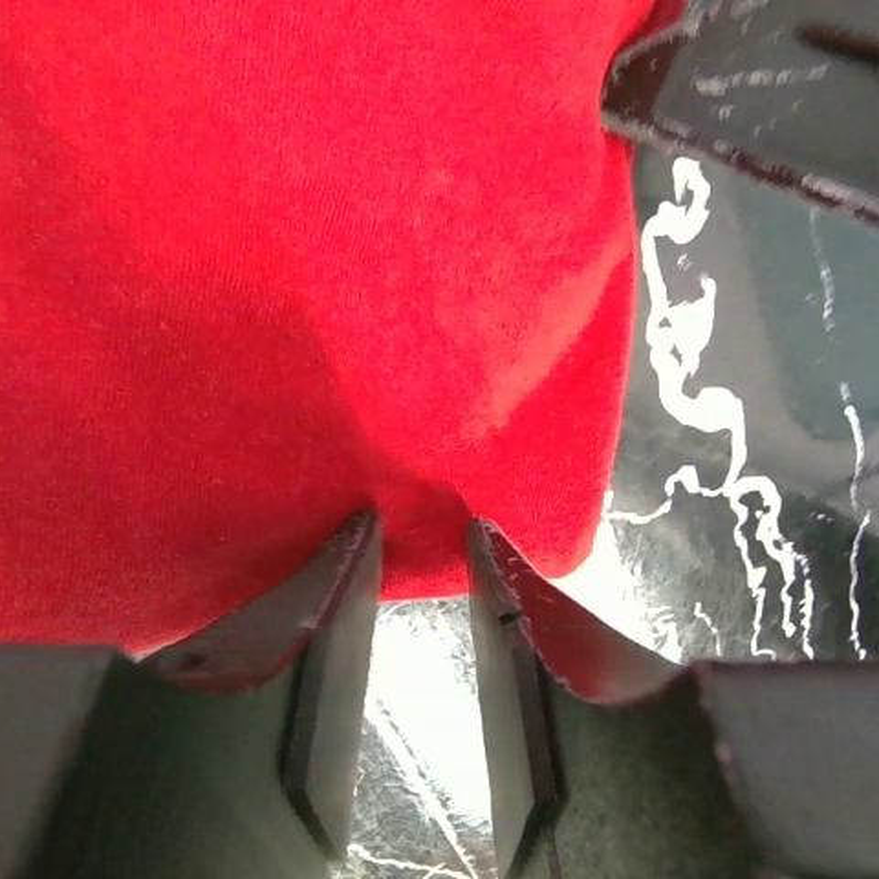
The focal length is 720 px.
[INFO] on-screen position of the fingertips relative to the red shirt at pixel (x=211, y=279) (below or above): below
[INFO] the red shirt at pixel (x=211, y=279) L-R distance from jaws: left 3.4 cm
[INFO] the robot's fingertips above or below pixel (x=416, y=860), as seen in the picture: above
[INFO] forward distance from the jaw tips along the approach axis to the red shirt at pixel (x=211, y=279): 1.7 cm
